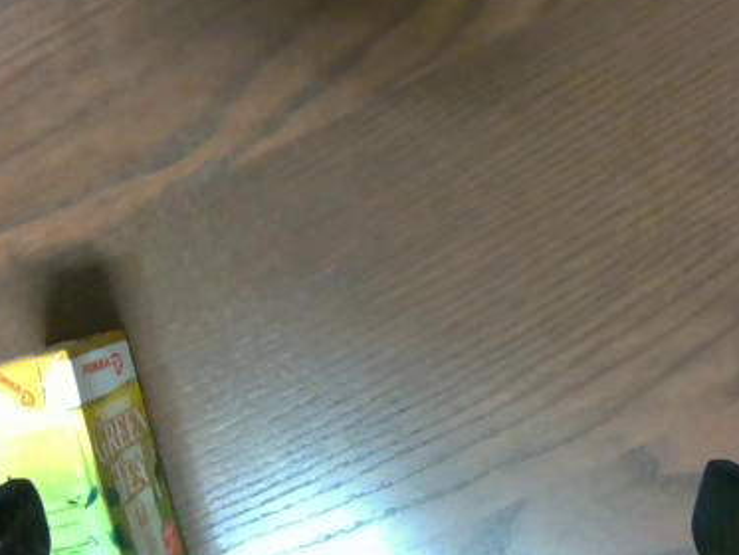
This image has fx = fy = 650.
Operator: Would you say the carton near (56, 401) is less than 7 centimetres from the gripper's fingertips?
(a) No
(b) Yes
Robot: a
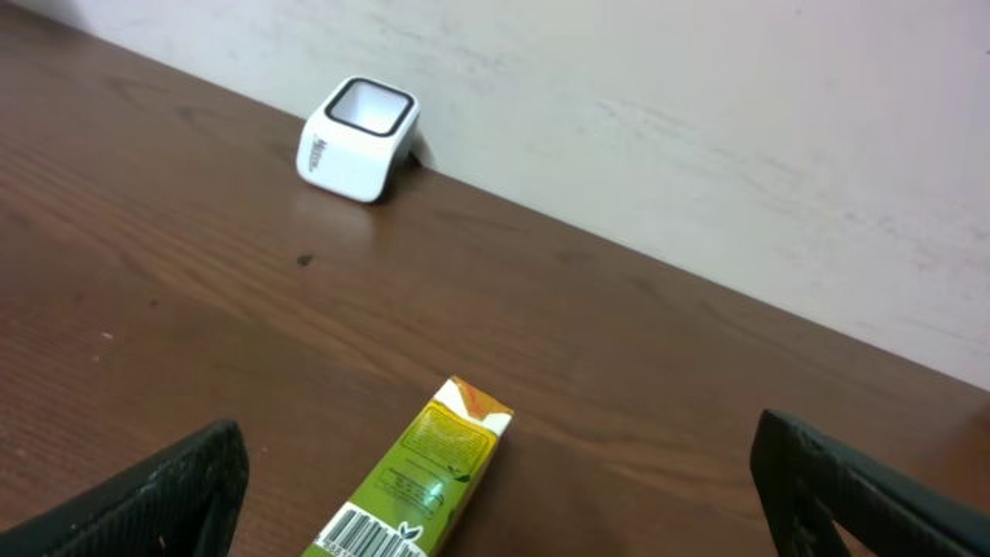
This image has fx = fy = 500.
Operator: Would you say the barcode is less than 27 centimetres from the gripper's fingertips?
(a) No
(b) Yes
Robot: b
